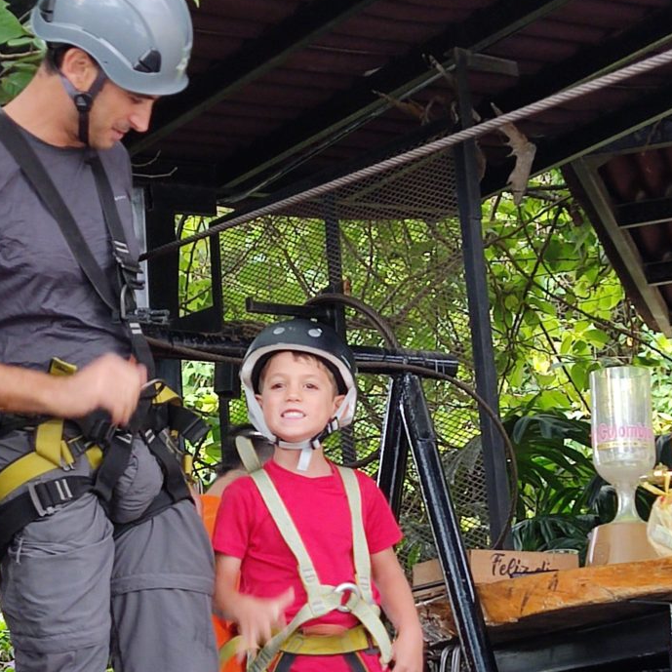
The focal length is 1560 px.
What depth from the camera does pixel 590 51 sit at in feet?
19.0

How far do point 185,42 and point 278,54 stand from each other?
1.90 m

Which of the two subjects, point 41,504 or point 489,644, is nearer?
point 41,504

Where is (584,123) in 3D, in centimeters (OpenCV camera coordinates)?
(100, -86, 633)

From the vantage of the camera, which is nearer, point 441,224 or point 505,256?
point 441,224

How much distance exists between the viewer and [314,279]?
19.5ft

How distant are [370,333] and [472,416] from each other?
0.53 meters

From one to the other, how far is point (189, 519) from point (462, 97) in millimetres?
2460

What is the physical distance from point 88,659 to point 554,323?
6826 millimetres

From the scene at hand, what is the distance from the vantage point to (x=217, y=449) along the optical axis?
7.90 meters

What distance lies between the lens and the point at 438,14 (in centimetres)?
543

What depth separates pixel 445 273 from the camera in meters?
5.66

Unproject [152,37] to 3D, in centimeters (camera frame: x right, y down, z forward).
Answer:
(-40, -65, 341)

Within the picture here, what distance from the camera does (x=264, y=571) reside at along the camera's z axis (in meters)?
4.20

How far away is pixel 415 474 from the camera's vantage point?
18.7 feet

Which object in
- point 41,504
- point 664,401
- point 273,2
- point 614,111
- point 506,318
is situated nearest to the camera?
point 41,504

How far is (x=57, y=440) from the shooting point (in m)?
3.33

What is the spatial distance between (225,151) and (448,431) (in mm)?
1563

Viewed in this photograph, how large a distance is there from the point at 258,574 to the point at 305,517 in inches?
7.9

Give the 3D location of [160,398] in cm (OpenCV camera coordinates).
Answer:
(-40, 14, 353)

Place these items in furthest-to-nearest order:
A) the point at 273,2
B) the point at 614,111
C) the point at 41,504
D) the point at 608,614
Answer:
the point at 614,111 → the point at 273,2 → the point at 608,614 → the point at 41,504

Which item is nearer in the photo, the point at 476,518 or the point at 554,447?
the point at 476,518

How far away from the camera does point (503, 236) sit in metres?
8.54
